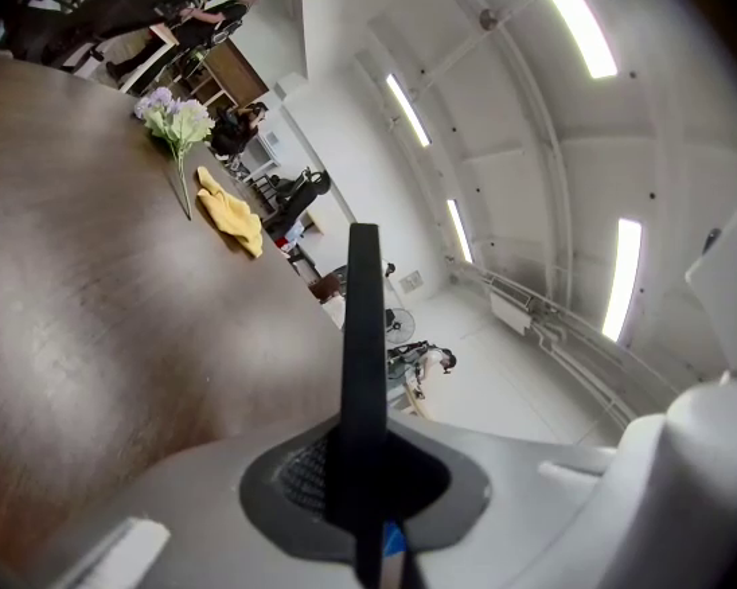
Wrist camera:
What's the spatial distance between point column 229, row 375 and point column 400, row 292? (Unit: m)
5.073
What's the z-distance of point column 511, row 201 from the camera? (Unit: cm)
270.1
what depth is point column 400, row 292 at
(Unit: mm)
5170
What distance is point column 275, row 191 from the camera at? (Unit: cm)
346.7
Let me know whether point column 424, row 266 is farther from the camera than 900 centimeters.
No.
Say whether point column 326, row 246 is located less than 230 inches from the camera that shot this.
Yes.
